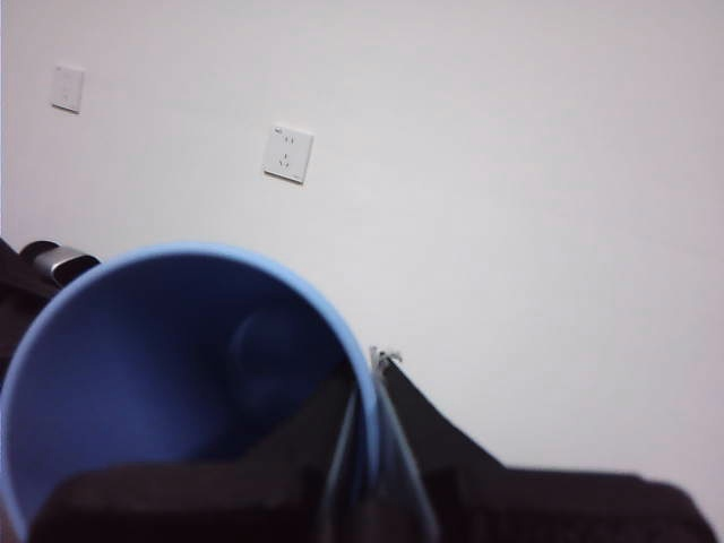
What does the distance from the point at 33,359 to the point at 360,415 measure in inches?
3.11

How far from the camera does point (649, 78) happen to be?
786mm

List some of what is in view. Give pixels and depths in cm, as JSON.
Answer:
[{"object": "blue cup", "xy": [170, 372], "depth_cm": 17.3}, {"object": "wall socket", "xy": [287, 153], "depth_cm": 92.6}]

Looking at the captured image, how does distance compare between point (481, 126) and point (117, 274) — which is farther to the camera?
point (481, 126)

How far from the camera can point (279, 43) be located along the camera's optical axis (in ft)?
2.971

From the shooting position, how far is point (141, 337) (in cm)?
15.6

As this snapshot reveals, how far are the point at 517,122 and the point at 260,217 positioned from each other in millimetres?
478

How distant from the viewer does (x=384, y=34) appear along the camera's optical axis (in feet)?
2.849

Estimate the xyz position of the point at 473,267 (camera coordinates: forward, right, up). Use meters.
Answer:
(0.875, 0.176, 0.004)

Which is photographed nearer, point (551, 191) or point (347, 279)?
point (551, 191)

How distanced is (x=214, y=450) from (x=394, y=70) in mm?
807

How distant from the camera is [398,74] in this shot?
0.870 metres

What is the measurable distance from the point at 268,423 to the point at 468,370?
72.9 cm

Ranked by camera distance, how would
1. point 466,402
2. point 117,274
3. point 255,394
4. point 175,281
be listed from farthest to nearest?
1. point 466,402
2. point 255,394
3. point 175,281
4. point 117,274

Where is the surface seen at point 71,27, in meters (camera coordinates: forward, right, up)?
(0.971, -0.569, 0.461)

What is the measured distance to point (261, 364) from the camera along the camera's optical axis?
0.211 metres

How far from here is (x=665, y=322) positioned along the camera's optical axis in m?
0.818

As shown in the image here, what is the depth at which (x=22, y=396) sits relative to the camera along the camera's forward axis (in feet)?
0.393
